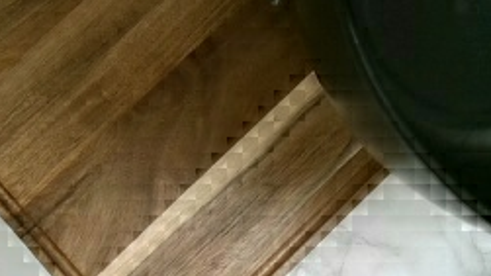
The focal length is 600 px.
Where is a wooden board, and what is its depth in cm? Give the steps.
Pixel: (122, 102)
Edges: (18, 234), (271, 5)
Size in the image = √((271 − 18)² + (234 − 5)²) = 341 px
Actual size ≈ 25.3 cm
Distance = focal length × actual size / size in the image = 600 × 25.3 / 341 = 44.5 cm
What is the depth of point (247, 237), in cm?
43.4
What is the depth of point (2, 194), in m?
0.445
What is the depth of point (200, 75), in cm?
45.4
